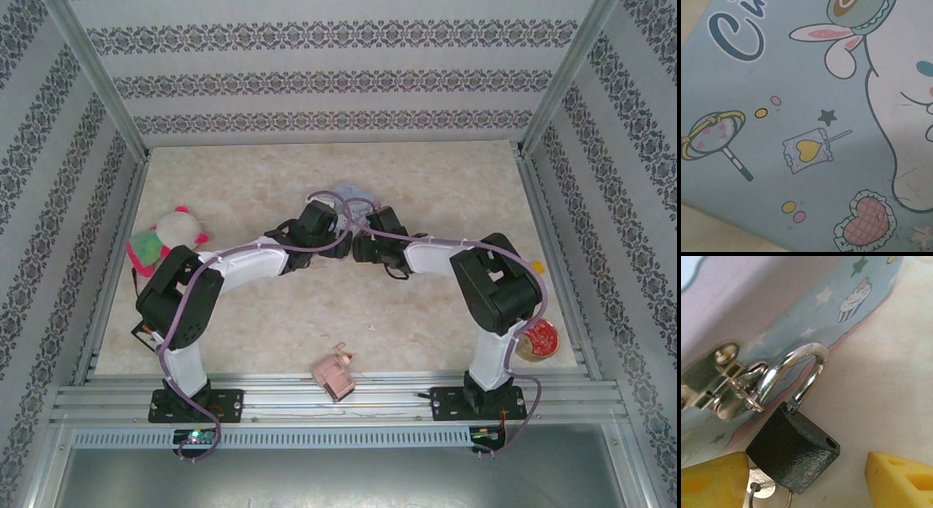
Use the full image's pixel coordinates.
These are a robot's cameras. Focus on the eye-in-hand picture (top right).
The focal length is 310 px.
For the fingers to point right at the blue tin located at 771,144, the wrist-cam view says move up.
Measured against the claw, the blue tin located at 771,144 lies left.
